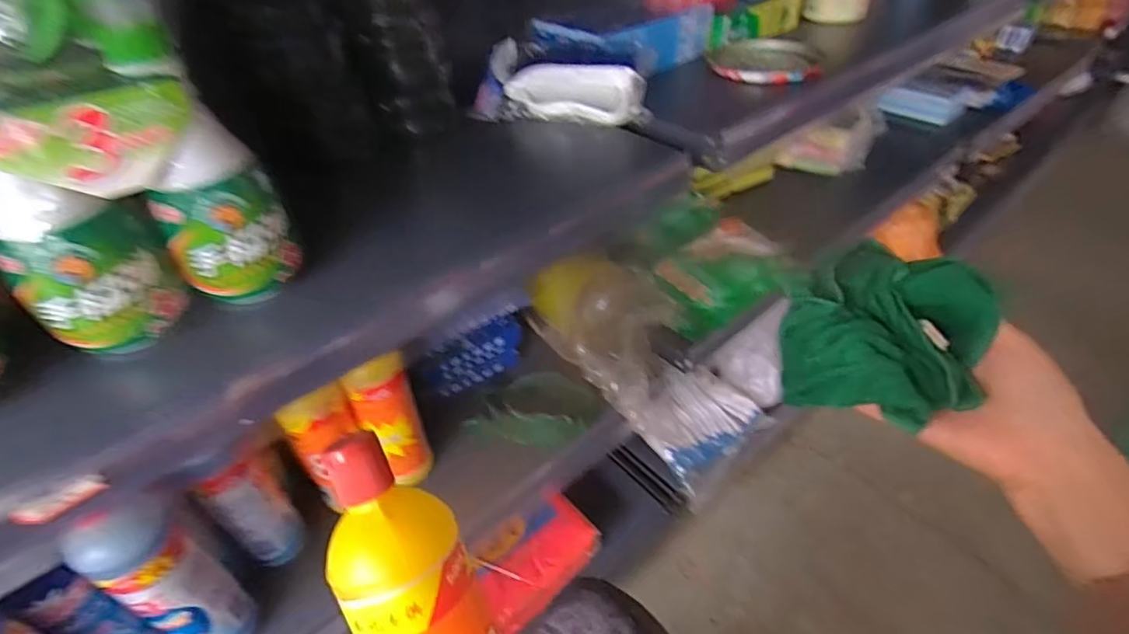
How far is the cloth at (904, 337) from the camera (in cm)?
34.5
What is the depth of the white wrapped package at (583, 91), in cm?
59.1
